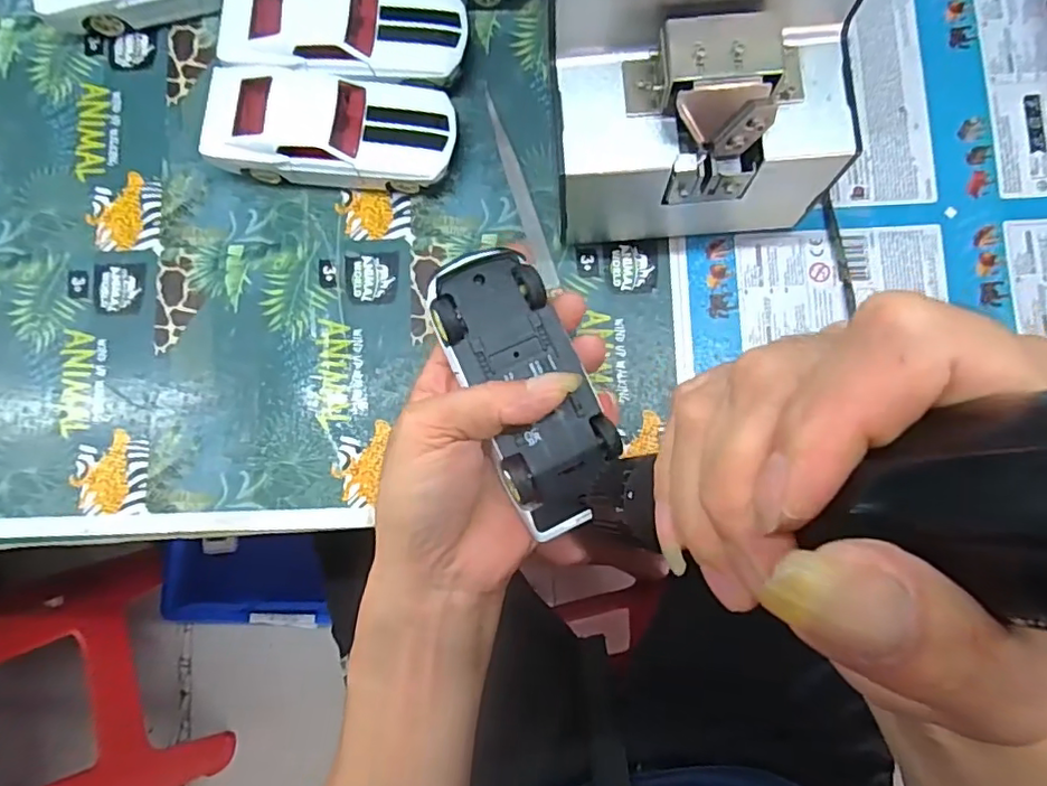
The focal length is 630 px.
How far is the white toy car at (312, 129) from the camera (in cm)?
33.3
